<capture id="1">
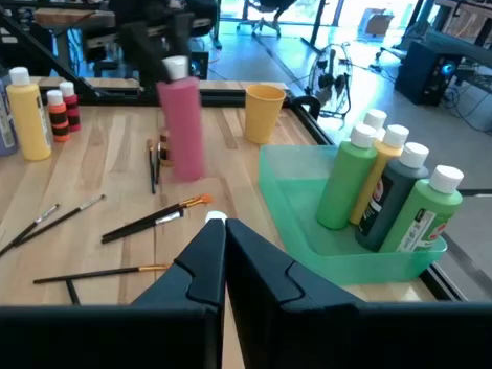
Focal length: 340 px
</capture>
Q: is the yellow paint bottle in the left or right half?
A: Left
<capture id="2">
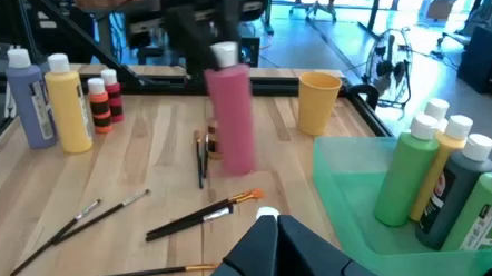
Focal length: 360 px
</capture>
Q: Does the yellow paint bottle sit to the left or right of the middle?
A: Left
